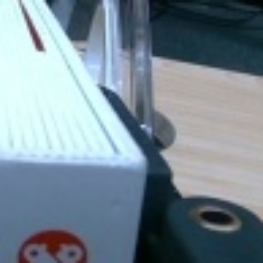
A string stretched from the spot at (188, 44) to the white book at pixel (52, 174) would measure 1812 mm.
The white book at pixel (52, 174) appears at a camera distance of 69 mm.
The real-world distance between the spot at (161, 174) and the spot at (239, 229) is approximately 11 mm.
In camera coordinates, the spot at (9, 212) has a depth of 69 mm.
